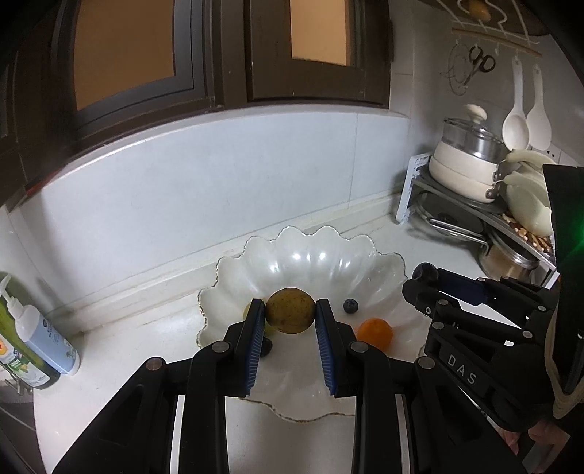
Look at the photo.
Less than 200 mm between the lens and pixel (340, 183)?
no

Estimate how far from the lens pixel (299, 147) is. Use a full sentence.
Seen from the camera, pixel (299, 147) lies at a depth of 319 mm.

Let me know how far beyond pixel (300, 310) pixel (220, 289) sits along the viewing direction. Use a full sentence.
The depth of pixel (220, 289) exceeds that of pixel (300, 310) by 171 mm.

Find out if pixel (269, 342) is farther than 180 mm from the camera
yes

